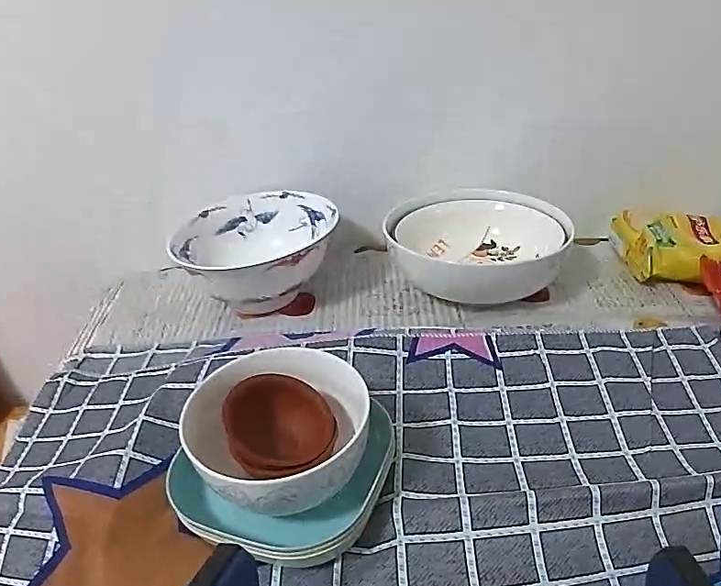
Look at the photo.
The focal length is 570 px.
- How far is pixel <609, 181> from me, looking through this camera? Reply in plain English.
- Pixel <609, 181> has a depth from the camera of 652mm.
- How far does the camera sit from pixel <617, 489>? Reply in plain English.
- In camera coordinates, pixel <617, 489> has a depth of 322mm.
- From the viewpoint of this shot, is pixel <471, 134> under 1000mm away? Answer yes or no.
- yes
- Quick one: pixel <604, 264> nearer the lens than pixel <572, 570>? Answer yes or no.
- no
